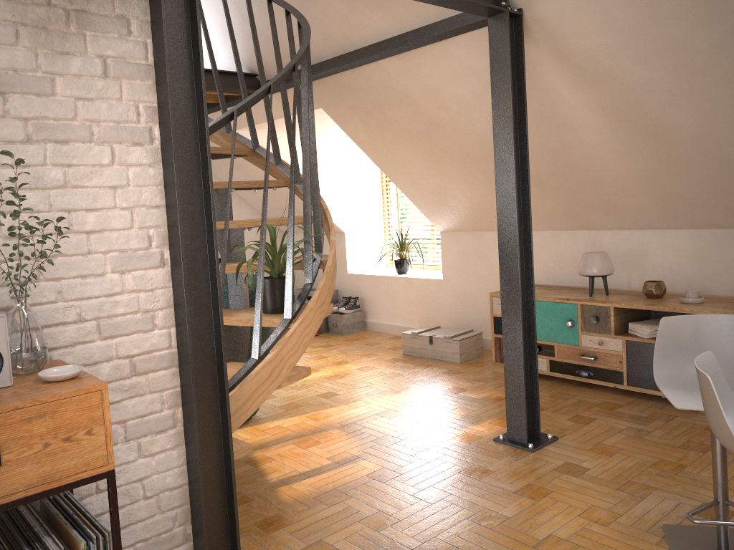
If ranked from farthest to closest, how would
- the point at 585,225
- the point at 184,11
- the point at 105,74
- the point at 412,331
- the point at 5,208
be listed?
the point at 412,331 > the point at 585,225 > the point at 184,11 > the point at 105,74 > the point at 5,208

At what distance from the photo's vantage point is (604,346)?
4.30m

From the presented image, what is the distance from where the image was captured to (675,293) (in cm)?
446

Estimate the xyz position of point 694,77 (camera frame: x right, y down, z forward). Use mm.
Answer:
(1702, -885, 3296)

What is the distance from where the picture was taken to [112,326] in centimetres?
210

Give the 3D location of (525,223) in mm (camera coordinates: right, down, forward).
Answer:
(875, -134, 3517)

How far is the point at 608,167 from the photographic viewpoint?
13.8 feet

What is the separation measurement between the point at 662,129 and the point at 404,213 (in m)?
3.95

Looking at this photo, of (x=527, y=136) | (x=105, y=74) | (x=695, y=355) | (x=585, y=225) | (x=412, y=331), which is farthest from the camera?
(x=412, y=331)

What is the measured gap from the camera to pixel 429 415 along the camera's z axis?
4.10m

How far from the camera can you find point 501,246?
11.5ft

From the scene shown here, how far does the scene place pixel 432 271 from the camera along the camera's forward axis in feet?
22.8

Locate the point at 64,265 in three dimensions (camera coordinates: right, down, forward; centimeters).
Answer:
(-95, 5, 200)

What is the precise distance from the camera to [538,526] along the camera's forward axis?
2649mm

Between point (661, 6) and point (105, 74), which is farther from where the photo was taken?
point (661, 6)

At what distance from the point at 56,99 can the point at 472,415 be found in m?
3.06

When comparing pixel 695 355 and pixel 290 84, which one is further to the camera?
pixel 290 84

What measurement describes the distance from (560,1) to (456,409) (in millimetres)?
2549

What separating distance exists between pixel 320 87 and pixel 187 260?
9.84 feet

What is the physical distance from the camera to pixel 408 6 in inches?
148

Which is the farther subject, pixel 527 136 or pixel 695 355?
pixel 527 136

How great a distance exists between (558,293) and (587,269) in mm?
372

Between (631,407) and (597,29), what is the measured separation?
2.32 m
